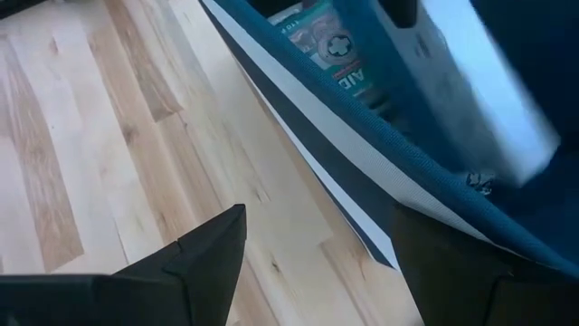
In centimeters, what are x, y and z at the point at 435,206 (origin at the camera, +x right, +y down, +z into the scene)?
(4.2, 1.2, 8.5)

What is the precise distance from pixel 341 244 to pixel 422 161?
0.260 m

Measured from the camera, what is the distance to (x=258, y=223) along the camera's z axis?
0.341 m

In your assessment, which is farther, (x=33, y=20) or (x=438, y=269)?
(x=33, y=20)

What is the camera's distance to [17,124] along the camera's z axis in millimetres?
398

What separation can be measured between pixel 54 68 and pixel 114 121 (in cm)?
13.9

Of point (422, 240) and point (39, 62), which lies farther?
point (39, 62)

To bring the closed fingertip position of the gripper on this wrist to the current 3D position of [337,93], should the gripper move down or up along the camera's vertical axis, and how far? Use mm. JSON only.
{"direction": "up", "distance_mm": 42}

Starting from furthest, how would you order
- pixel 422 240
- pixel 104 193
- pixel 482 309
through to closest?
pixel 104 193 > pixel 422 240 > pixel 482 309

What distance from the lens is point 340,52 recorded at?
10.80 inches

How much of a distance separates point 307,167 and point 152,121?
214 millimetres

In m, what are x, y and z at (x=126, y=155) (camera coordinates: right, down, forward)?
(-0.209, -0.013, 0.376)

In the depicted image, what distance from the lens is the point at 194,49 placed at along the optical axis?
422 mm

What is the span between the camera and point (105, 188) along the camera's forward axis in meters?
0.363

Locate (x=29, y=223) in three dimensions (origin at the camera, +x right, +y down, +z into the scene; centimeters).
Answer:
(-31.6, 7.0, 35.5)

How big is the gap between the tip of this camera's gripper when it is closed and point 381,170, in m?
0.028

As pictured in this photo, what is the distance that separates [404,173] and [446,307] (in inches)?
1.47

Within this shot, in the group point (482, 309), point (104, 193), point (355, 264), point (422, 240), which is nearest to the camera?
point (482, 309)

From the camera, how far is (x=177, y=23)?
17.23 inches

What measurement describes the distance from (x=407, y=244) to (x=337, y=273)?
24.5cm

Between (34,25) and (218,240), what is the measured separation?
577mm

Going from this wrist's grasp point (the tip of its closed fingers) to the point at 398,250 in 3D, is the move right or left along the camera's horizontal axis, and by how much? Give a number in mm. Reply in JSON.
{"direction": "right", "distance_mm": 26}

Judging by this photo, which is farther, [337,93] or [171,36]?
[171,36]

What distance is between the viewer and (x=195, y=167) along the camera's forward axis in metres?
0.366

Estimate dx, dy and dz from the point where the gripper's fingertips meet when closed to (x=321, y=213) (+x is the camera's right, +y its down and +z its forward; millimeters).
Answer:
(26, 36, 231)

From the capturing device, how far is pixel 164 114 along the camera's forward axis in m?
0.391

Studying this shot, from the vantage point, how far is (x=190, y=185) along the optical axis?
35.9cm
